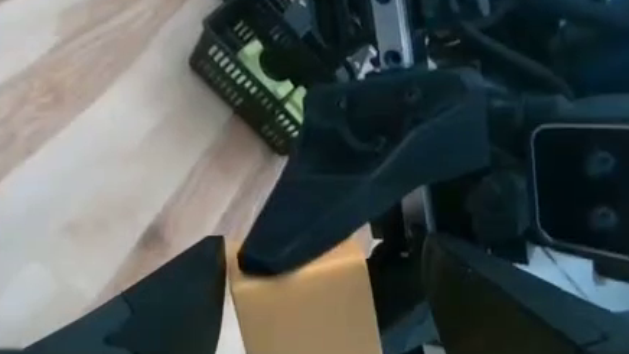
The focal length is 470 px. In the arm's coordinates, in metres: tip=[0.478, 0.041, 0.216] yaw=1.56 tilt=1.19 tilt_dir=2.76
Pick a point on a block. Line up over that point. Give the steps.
Block: at (305, 309)
Spot straight below the gripper: (327, 254)
Error right in the picture ~ -0.003 m
Error up in the picture ~ -0.012 m
Picture right, in the arm's axes = (cos(yaw), sin(yaw)) = (cos(1.56), sin(1.56)) = (0.011, 1.000)
Picture up, in the arm's axes = (-sin(yaw), cos(yaw)) = (-1.000, 0.011)
Move = error right * picture right + error up * picture up = -0.003 * (0.011, 1.000) + (-0.012) * (-1.000, 0.011) = (0.012, -0.003) m
Target = tip + move = (0.478, 0.041) + (0.012, -0.003) = (0.490, 0.038) m
Distance to move = sqrt(0.012**2 + (-0.003)**2) = 0.012 m
Lined up already (within 0.02 m)? 0.012 < 0.02, so yes
